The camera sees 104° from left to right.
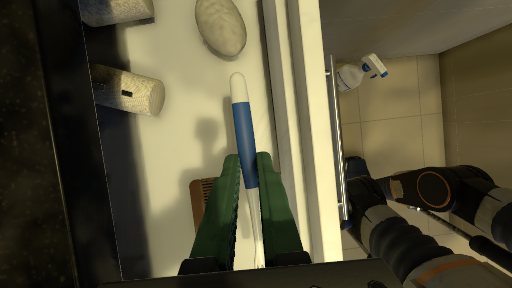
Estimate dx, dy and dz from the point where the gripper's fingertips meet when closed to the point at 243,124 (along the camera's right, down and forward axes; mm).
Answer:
(-3, -30, -9)

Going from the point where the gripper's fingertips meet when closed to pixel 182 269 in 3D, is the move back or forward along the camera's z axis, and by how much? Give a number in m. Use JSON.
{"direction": "back", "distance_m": 0.101}

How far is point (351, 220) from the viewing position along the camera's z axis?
0.442 meters

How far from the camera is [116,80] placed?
8.64 inches

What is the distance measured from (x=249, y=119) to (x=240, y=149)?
0.025 meters

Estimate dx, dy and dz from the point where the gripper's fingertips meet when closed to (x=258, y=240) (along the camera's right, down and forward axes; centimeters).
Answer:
(0.9, 6.6, 0.2)

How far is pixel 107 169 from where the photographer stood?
0.266 metres

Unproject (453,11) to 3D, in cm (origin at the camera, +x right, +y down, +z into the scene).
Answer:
(56.3, -37.8, 57.3)

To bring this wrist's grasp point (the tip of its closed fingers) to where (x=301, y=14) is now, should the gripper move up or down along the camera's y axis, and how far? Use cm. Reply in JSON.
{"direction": "up", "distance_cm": 12.3}

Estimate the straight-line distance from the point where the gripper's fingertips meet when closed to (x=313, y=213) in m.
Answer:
0.085

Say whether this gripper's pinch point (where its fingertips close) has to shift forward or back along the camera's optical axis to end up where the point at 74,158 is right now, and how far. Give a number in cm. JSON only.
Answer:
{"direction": "back", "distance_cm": 3.6}

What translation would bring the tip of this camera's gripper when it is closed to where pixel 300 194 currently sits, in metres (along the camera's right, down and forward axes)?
(0.052, 0.037, 0.038)

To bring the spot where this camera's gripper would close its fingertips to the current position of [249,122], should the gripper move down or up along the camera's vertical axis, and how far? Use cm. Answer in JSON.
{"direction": "up", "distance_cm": 3.2}

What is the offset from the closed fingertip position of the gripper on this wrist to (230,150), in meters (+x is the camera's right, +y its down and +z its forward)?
(-0.029, -0.006, 0.108)

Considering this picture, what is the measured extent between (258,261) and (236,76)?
0.508ft

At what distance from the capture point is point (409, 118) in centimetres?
97.2

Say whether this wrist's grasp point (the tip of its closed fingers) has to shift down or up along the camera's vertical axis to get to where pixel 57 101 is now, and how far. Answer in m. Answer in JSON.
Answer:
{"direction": "up", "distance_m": 0.041}

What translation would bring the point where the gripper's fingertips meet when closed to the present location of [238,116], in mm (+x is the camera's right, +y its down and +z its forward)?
(-7, -37, -9)

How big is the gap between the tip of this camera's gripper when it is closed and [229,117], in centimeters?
12.1
